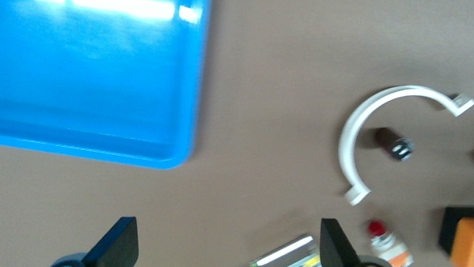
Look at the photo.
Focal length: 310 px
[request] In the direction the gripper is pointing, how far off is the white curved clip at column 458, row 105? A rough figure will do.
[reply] 0.23 metres
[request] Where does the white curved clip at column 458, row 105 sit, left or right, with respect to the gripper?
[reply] Right
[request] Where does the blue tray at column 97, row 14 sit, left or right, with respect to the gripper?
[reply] Left
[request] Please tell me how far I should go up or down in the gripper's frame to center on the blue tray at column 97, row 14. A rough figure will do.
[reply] Up 0.17 metres
